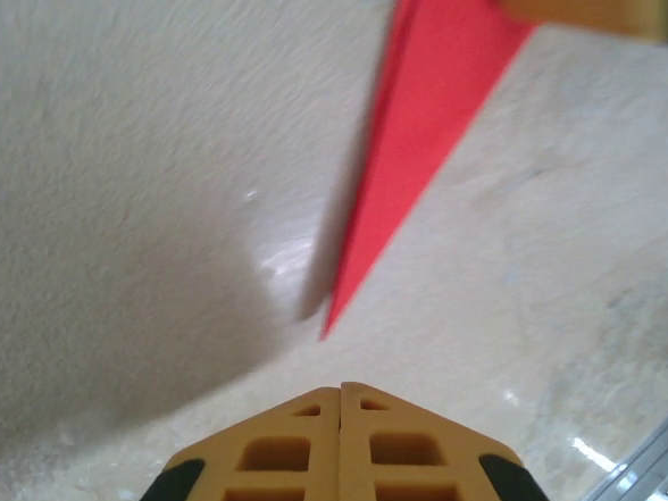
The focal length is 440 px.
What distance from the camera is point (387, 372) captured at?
12.8 cm

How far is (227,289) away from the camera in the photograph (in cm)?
9.4

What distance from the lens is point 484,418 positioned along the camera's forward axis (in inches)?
6.48

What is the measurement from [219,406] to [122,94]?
0.227 ft

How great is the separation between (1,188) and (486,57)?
0.105 m

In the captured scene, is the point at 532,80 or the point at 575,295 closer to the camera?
the point at 532,80

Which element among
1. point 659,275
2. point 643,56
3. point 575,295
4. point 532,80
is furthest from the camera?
point 659,275

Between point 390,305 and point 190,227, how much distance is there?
5.8 centimetres

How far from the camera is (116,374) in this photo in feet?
0.286

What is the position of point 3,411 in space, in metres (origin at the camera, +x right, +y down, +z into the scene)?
(-0.059, 0.029, 0.079)

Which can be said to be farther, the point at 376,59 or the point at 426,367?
the point at 426,367

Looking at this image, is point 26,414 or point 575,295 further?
point 575,295

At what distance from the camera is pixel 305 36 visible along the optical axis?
8.4 centimetres

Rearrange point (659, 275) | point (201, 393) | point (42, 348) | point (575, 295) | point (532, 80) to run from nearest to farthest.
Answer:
point (42, 348) → point (201, 393) → point (532, 80) → point (575, 295) → point (659, 275)

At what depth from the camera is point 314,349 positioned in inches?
4.39

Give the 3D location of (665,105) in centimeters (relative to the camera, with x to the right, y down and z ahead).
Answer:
(12.2, -5.3, 16.0)

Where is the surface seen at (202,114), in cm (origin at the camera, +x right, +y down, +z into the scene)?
(-2.4, -2.5, 7.9)

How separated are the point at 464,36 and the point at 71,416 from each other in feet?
0.383

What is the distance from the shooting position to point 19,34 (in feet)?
0.206

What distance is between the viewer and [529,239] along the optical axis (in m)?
0.143

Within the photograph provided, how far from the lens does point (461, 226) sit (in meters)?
0.125

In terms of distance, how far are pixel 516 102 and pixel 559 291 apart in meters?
0.078

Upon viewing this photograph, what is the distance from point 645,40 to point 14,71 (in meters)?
0.104
